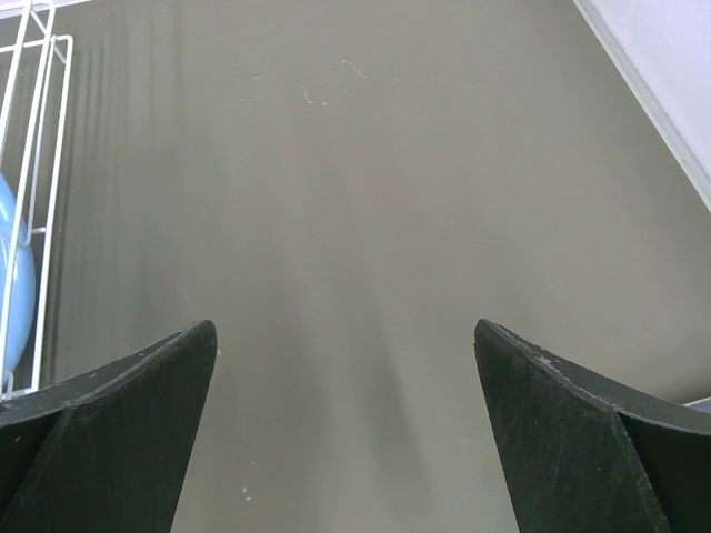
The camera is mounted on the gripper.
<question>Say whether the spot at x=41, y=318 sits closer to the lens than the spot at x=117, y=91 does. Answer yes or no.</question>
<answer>yes</answer>
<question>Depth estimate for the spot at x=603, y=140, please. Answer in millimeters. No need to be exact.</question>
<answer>327 millimetres</answer>
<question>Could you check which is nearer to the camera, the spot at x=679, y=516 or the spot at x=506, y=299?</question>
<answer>the spot at x=679, y=516</answer>
